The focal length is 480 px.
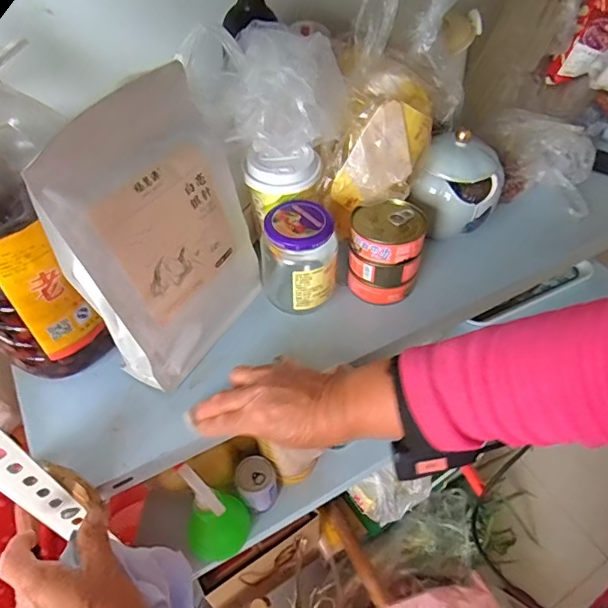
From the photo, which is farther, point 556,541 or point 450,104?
point 556,541

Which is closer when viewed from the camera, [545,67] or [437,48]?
[437,48]

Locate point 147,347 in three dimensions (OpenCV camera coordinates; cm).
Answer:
(-14.6, 4.0, 44.3)

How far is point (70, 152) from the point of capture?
35.7cm

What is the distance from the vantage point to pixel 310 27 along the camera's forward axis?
0.615 meters

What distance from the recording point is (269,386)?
1.386ft

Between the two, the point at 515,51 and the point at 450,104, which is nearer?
the point at 450,104

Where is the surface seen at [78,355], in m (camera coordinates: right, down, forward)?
(-0.230, 0.053, 0.487)

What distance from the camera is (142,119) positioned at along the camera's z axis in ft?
1.313

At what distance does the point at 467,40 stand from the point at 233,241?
46.0 cm

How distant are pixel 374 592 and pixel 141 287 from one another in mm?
837

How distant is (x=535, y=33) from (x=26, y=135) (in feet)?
2.279

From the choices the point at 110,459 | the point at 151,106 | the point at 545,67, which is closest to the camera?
the point at 151,106

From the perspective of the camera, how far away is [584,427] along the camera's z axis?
1.060ft

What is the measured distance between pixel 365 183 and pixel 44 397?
15.72 inches

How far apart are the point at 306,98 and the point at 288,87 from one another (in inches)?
0.79

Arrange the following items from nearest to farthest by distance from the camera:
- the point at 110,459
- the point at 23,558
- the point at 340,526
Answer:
1. the point at 23,558
2. the point at 110,459
3. the point at 340,526

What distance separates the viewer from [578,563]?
1223mm

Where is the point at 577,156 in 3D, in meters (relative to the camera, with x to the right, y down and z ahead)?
(0.373, -0.202, 0.653)

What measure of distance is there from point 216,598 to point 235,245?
683mm

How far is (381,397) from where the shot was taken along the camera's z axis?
15.31 inches

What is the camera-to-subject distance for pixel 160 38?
0.559 meters

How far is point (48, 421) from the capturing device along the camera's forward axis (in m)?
0.467
